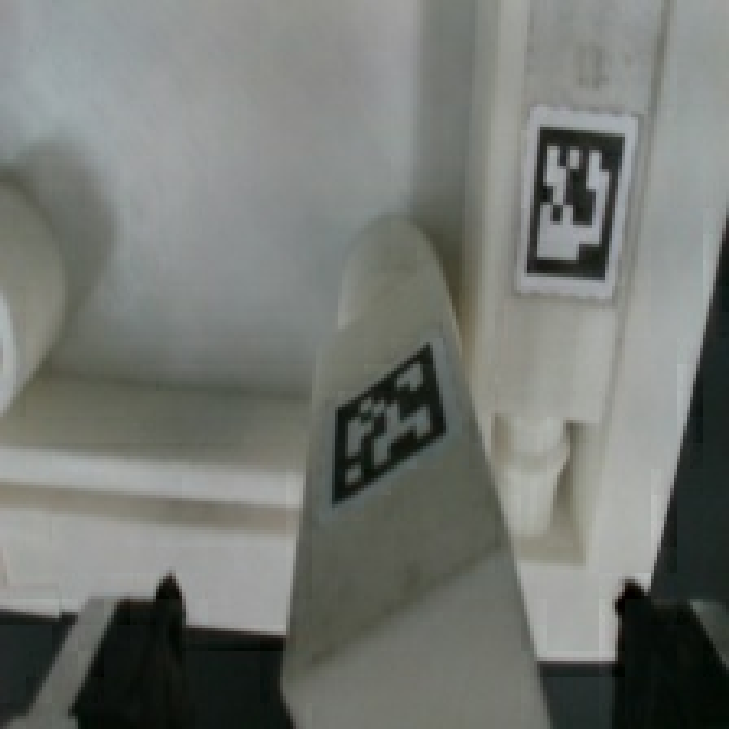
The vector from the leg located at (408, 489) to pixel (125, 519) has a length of 10 centimeters.
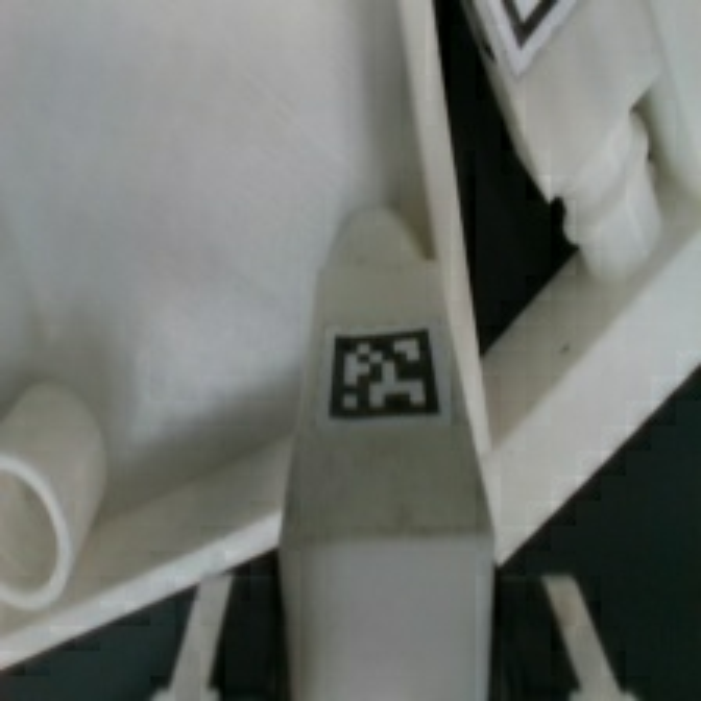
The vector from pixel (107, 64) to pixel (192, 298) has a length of 4 centimeters.
